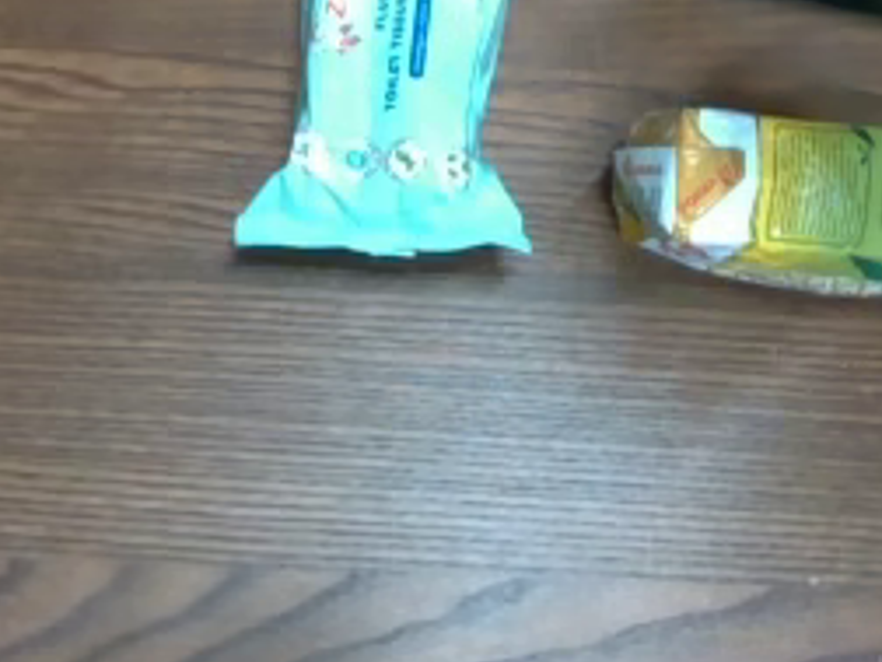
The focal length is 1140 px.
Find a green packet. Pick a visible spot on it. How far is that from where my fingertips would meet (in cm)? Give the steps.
Where the fingertips would meet: at (385, 570), depth ≈ 9.5 cm
Green packet: at (817, 204), depth ≈ 31.5 cm
Forward = object depth - fingertip depth = 31.5 - 9.5 = 22.0 cm
Right of the fingertips ≈ 11.7 cm
Down from the fingertips ≈ -2.3 cm
Distance = √(forward² + right² + down²) = √(22.0² + 11.7² + (-2.3)²) = 25.0 cm
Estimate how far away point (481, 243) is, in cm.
33.6
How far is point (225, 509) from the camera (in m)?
0.327
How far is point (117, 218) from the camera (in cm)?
36.1
